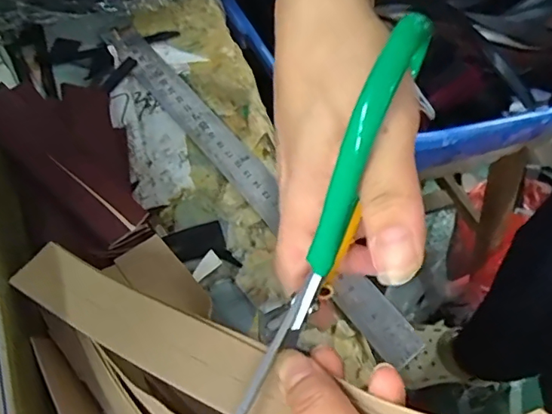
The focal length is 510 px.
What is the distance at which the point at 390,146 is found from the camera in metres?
0.170

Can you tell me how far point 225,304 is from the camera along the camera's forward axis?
0.946ft

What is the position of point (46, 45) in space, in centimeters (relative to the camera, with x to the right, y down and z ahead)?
(-16.4, -11.5, 36.4)

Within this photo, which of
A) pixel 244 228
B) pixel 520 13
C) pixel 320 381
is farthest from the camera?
pixel 520 13

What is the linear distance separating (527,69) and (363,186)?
2.125 ft

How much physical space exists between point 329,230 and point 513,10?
0.696 metres

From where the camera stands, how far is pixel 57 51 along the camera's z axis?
365mm

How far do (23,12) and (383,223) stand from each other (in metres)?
0.329

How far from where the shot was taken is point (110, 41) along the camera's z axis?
0.373 meters

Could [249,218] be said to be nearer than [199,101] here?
Yes

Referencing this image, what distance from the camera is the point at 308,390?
0.584ft

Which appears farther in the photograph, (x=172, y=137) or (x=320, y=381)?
(x=172, y=137)

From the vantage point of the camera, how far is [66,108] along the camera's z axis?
0.320 meters

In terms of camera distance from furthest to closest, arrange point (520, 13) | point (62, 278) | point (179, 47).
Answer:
1. point (520, 13)
2. point (179, 47)
3. point (62, 278)

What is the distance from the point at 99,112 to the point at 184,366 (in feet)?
0.645

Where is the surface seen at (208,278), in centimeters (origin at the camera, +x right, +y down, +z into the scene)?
(-3.9, 4.1, 29.2)

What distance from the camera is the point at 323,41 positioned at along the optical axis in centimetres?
18.7

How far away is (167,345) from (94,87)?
20.9 centimetres

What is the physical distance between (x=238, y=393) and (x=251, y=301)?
0.311ft

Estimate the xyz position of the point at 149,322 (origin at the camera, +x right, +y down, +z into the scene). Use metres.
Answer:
(-0.055, 0.050, 0.220)

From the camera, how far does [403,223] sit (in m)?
0.166

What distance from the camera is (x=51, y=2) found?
368mm

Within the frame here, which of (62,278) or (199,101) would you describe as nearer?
(62,278)
